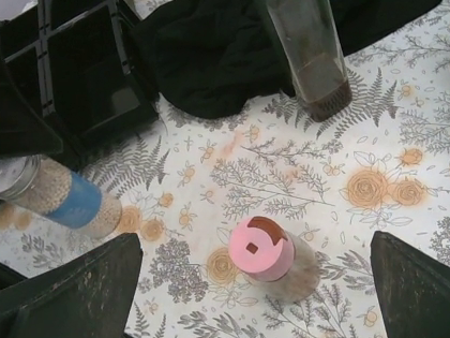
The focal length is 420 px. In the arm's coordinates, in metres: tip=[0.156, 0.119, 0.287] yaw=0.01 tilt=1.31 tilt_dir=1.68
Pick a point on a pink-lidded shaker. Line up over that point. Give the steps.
Pink-lidded shaker: at (273, 256)
Spot straight below the gripper: (359, 325)
Gap right in the image ≈ -0.048 m
Gap up in the image ≈ 0.041 m
Image right, in the arm's axes = (cos(yaw), sin(yaw)) = (cos(0.01), sin(0.01)) = (1.000, 0.010)
Image up, in the arm's axes = (-sin(yaw), cos(yaw)) = (-0.010, 1.000)
Move = gap right * image right + gap up * image up = -0.048 * (1.000, 0.010) + 0.041 * (-0.010, 1.000) = (-0.048, 0.041) m
New position = tip + move = (0.156, 0.119) + (-0.048, 0.041) = (0.108, 0.160) m
Distance to move = sqrt((-0.048)^2 + 0.041^2) = 0.063 m
Lined up before the move (within 0.02 m)? 0.063 >= 0.02, so no
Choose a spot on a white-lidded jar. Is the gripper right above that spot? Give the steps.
White-lidded jar: at (35, 182)
Spot straight below the gripper: (359, 325)
Gap right in the image ≈ -0.284 m
Gap up in the image ≈ 0.129 m
Image right, in the arm's axes = (cos(yaw), sin(yaw)) = (cos(0.01), sin(0.01)) = (1.000, 0.010)
Image up, in the arm's axes = (-sin(yaw), cos(yaw)) = (-0.010, 1.000)
Move = gap right * image right + gap up * image up = -0.284 * (1.000, 0.010) + 0.129 * (-0.010, 1.000) = (-0.285, 0.126) m
New position = tip + move = (0.156, 0.119) + (-0.285, 0.126) = (-0.129, 0.245) m
Distance to move = sqrt((-0.285)^2 + 0.126^2) = 0.312 m
Lined up (within 0.02 m)? 0.312 >= 0.02, so no
